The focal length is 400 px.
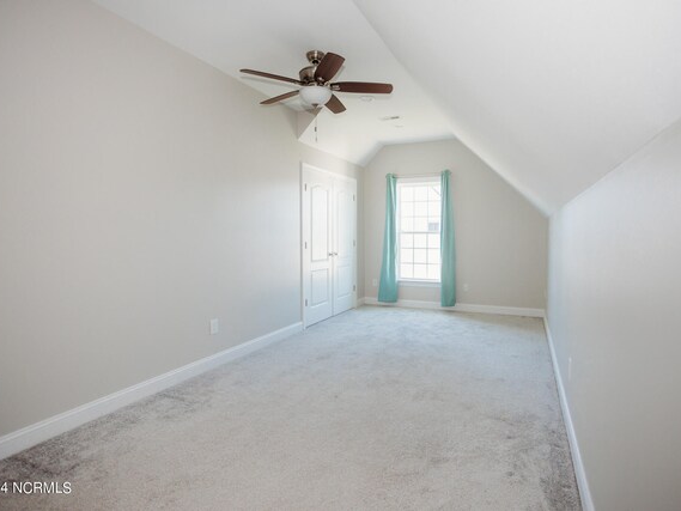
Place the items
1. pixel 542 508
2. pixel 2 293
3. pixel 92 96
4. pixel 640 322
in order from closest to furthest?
1. pixel 640 322
2. pixel 542 508
3. pixel 2 293
4. pixel 92 96

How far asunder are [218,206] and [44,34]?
66.8 inches

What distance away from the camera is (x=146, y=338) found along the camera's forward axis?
3058 mm

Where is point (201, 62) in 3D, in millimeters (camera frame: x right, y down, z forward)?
(-1181, -1642, 3462)

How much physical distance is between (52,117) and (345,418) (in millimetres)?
2556

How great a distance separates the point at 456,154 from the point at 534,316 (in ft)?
8.79

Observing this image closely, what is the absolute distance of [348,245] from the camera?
20.8 ft

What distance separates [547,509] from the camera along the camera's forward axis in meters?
1.71

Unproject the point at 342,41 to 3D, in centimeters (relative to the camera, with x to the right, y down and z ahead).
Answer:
(2, -166, 314)

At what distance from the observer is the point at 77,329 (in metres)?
2.57

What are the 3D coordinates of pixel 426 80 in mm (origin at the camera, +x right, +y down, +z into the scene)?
(560, -1132, 2608)

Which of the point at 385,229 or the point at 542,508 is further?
the point at 385,229

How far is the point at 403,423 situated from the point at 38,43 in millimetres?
3109

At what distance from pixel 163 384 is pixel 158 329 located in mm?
432

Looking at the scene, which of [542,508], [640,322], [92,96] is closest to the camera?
[640,322]

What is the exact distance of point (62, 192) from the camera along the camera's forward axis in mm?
2472

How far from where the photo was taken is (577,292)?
7.60 feet

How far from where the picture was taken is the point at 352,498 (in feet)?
5.96

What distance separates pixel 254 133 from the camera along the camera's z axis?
4156mm

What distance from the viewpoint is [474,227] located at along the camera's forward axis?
6181 millimetres

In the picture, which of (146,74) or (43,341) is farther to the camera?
(146,74)

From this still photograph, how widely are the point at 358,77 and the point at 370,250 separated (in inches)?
138
